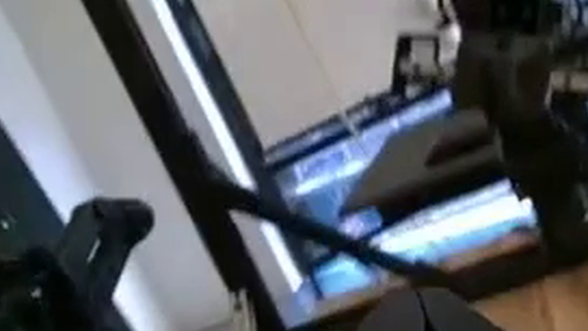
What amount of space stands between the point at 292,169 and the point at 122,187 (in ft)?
3.40

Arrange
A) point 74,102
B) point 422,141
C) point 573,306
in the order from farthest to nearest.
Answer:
1. point 74,102
2. point 422,141
3. point 573,306

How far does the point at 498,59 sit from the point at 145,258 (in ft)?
11.99

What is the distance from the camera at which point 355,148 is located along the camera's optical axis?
3354 millimetres

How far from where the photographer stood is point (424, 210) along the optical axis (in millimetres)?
1173

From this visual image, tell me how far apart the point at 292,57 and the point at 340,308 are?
2.46 metres

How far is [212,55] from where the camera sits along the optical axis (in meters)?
3.31

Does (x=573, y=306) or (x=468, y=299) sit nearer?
(x=573, y=306)

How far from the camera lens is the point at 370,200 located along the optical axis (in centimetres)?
120.1

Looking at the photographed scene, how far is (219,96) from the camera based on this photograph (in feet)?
11.02

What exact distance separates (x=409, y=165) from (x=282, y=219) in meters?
0.55

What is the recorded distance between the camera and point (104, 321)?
0.92 metres

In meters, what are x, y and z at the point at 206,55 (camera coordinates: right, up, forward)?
(-0.395, 0.505, 3.316)

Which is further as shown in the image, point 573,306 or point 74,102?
point 74,102

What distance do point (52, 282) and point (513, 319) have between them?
1.810 feet

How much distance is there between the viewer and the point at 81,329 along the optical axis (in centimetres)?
89.8

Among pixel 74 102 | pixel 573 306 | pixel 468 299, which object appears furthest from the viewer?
pixel 74 102

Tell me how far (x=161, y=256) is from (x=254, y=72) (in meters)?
1.28

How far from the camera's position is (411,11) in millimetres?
3168

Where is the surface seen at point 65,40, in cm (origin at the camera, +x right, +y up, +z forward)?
(-116.3, 64.1, 376.1)

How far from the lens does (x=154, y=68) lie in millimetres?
779

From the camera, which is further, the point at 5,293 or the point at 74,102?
the point at 74,102

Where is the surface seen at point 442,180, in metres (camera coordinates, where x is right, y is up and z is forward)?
(0.245, -0.025, 1.139)
